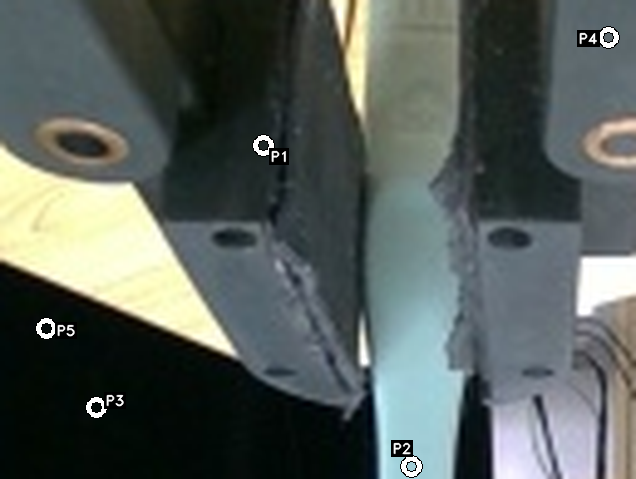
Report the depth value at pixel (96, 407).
1391 mm from the camera.
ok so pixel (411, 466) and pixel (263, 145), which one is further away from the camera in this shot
Pixel (411, 466) lies farther out.
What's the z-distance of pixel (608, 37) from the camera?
Its depth is about 61 mm.
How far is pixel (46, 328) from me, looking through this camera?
Approximately 1365 mm.
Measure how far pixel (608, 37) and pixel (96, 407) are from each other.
Around 1379 mm, point to point.
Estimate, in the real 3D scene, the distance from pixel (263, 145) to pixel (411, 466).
About 38 mm apart.
